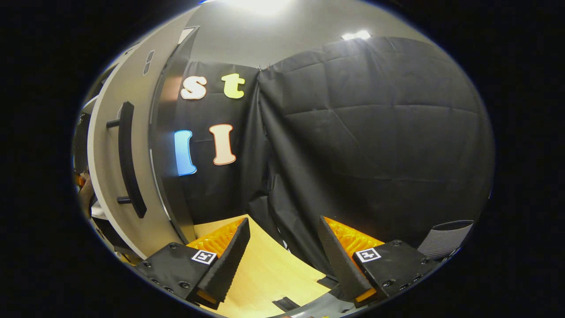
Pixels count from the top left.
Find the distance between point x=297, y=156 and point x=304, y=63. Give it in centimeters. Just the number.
67

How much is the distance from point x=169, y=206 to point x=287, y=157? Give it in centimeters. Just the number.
68

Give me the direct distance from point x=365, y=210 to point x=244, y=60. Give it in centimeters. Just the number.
153

